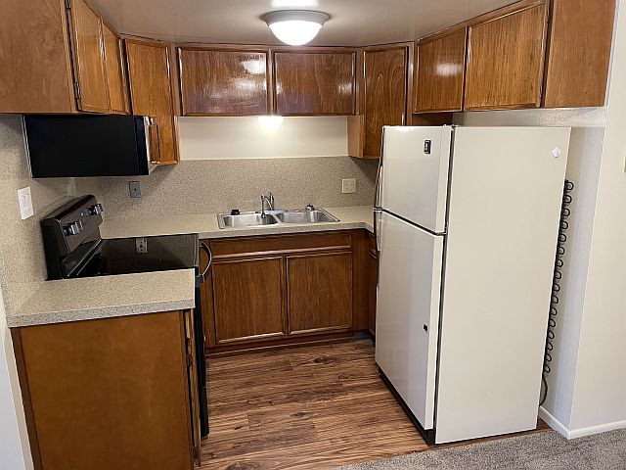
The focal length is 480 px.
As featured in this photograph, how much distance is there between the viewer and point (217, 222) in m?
3.23

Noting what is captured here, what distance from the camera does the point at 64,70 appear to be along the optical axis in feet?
5.28

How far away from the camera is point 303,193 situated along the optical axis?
144 inches

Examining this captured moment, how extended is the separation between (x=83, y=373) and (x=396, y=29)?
7.76 ft

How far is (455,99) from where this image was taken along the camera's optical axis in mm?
2711

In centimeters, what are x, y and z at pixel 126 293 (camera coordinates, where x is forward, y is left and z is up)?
(186, 73, -23)

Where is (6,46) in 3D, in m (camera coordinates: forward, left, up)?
(1.57, 1.01, 0.62)

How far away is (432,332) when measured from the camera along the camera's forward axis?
2184 millimetres

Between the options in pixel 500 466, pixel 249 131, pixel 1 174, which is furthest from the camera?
pixel 249 131

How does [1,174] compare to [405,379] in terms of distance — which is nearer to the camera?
[1,174]

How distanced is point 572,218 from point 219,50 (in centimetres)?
226

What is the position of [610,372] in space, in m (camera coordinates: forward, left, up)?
(2.33, -1.46, -0.67)

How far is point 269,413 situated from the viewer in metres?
2.59

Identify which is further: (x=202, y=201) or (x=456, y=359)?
(x=202, y=201)

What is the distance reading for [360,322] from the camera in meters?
3.36

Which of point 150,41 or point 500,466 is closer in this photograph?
point 500,466

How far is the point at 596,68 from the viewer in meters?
1.94

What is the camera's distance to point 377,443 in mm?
2326

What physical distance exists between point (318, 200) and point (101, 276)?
1923mm

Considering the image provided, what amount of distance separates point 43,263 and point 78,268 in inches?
6.9

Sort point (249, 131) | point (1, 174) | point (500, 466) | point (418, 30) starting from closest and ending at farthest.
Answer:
point (1, 174)
point (500, 466)
point (418, 30)
point (249, 131)

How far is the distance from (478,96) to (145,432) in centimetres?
223

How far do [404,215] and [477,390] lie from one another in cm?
91
